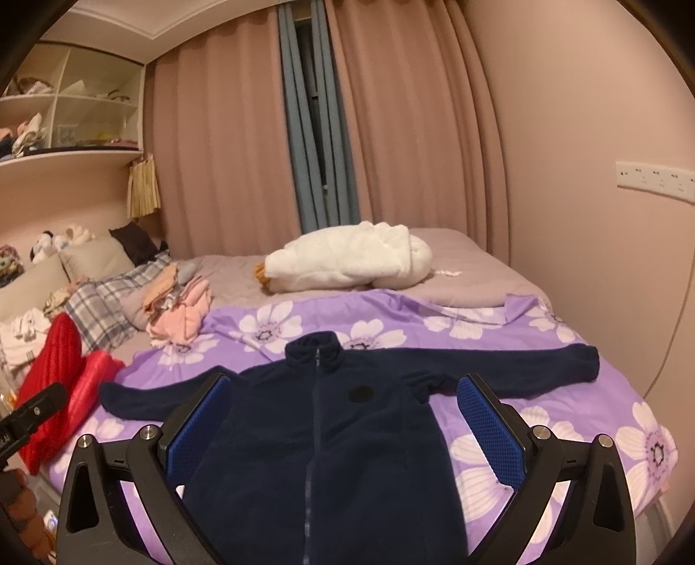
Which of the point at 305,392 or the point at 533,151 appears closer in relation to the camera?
the point at 305,392

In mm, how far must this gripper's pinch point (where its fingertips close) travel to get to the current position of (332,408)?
350

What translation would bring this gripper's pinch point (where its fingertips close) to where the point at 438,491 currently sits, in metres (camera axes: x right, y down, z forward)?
(0.111, 0.201, 0.125)

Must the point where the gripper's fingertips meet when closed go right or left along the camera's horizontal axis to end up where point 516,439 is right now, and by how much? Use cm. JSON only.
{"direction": "right", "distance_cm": 5.3}

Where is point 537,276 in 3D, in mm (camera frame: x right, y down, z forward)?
(982, -120, 1133)

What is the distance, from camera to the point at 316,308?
2.484 ft

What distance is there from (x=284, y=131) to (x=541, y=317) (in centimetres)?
146.0

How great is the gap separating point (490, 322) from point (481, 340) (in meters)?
0.09

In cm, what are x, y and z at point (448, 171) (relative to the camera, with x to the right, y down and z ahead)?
(54.3, -69.2, 126.0)

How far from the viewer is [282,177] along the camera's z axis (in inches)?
53.11

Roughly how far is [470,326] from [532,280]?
89.7 cm

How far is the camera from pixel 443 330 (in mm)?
630

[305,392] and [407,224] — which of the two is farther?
[407,224]

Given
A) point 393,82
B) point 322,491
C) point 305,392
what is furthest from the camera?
point 393,82

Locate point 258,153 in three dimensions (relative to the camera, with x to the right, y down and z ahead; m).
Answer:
(-0.512, -0.831, 1.298)

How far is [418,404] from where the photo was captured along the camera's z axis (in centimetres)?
40.0

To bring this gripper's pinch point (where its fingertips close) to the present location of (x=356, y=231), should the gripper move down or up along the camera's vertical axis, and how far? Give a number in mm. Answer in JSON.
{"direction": "up", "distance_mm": 245}

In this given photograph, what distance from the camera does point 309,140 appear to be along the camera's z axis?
124.9cm

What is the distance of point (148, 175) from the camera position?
47.24 inches

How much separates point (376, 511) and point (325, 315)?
21.72 inches

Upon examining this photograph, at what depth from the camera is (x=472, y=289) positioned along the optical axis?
70.6 centimetres

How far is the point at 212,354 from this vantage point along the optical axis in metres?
0.68

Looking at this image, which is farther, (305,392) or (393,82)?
(393,82)

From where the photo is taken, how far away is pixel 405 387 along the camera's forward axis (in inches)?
17.40

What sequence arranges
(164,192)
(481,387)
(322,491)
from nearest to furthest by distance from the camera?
(481,387), (322,491), (164,192)

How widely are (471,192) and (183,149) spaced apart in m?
1.78

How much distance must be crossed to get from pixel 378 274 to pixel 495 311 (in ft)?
1.14
